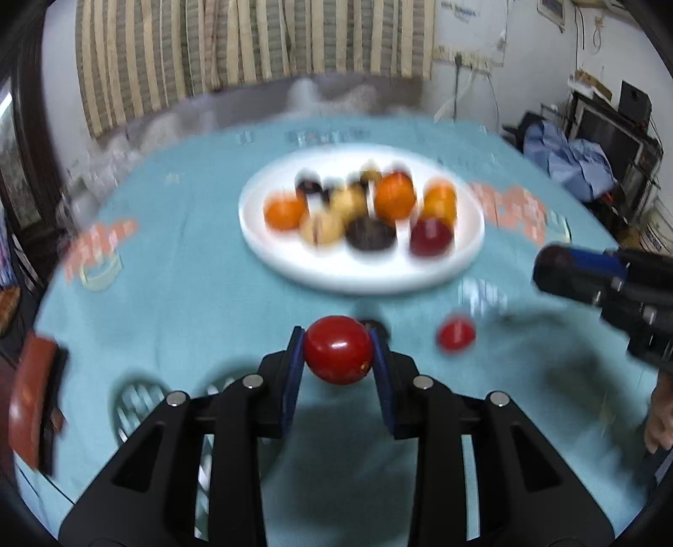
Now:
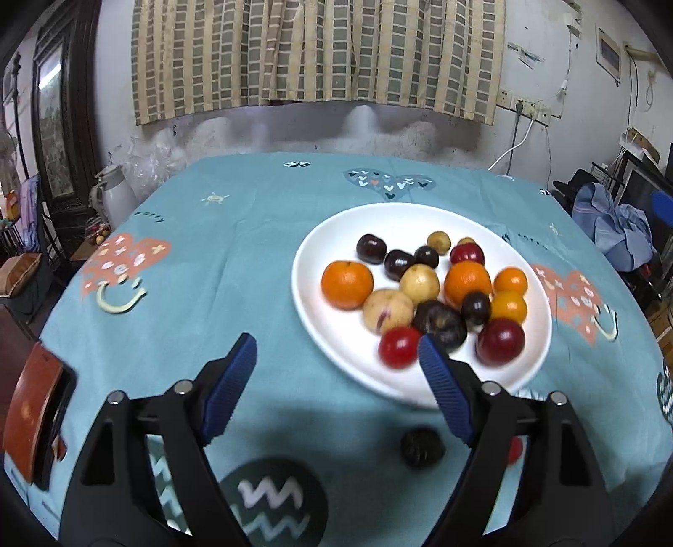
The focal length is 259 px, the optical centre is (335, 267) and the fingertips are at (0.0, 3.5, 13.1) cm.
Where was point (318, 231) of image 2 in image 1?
[257, 178]
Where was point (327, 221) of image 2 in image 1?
[265, 168]
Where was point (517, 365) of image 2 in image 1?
[446, 254]
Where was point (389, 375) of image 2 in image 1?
[329, 274]
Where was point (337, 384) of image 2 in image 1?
[285, 289]
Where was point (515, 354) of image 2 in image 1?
[443, 246]
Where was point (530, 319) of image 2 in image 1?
[459, 220]
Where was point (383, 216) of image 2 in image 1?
[315, 157]
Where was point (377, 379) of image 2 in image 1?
[319, 278]
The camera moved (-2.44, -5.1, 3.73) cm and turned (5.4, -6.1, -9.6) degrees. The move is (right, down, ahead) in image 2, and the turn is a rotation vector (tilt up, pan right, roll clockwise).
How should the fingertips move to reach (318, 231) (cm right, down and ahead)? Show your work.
Same point in image 1: (257, 178)
Lens distortion: too large to triangulate
Depth ≈ 26.2 cm
Right of the camera = (x − centre x) × depth / focal length = (318 − 335) × 26.2 / 259 = -1.7 cm
Down from the camera = (y − centre y) × depth / focal length = (231 − 267) × 26.2 / 259 = -3.6 cm
Offset = (right, down, depth) − fingertips = (-1.7, -3.6, 26.2) − (0.0, 3.5, 13.1) = (-1.7, -7.1, 13.1) cm
Is that point where the fingertips would close? no
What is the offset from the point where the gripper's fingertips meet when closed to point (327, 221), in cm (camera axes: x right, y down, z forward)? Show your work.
Same point in image 1: (265, 168)
Lens distortion: too large to triangulate
Depth ≈ 27.5 cm
Right of the camera = (x − centre x) × depth / focal length = (327 − 335) × 27.5 / 259 = -0.8 cm
Down from the camera = (y − centre y) × depth / focal length = (221 − 267) × 27.5 / 259 = -4.9 cm
Offset = (right, down, depth) − fingertips = (-0.8, -4.9, 27.5) − (0.0, 3.5, 13.1) = (-0.8, -8.4, 14.4) cm
Is that point where the fingertips would close? no
